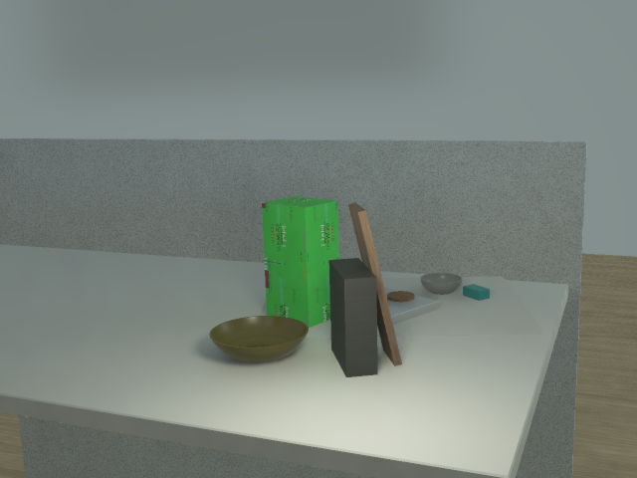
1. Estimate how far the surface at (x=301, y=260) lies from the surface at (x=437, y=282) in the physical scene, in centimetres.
36.7 cm
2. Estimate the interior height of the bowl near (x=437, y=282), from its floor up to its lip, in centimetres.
2.3 cm
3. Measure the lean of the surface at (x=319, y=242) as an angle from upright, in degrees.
0°
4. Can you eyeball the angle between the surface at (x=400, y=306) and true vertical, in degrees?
89°
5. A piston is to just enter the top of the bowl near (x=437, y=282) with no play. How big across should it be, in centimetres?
7.7 cm
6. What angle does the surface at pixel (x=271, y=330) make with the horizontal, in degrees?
47°
